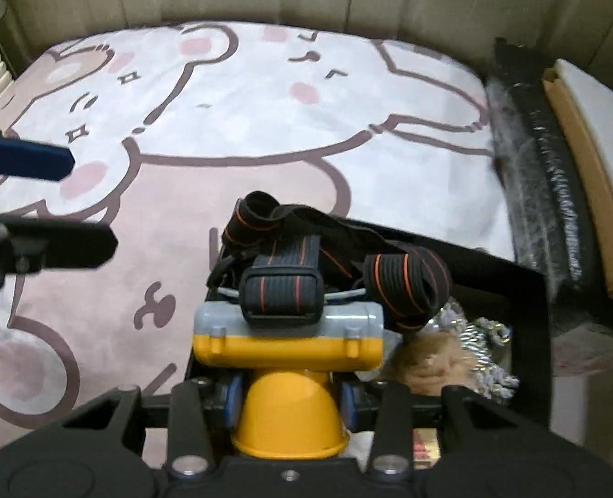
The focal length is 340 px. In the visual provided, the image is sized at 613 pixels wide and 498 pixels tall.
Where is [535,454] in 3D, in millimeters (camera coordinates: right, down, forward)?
(47, 39, 48)

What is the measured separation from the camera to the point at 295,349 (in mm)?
98

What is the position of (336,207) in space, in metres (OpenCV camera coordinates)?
(0.022, -0.031, 0.252)

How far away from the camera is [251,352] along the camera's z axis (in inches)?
3.84

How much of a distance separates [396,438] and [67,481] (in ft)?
0.214

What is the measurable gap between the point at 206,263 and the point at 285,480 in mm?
184

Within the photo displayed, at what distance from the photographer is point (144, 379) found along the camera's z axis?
0.184 metres

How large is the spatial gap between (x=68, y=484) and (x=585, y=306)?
25.8cm

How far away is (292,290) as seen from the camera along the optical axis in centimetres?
9.3

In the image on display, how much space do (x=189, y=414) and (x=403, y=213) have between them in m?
0.224

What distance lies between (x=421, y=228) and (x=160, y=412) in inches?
8.86

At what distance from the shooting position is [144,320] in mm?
198

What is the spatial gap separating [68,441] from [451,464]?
3.02 inches

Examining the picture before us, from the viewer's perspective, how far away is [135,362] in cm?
18.7

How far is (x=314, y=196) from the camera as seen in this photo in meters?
0.254

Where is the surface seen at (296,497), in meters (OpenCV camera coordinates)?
(-0.001, 0.040, 0.045)

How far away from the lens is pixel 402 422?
0.224ft

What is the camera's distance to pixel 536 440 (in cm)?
5.2
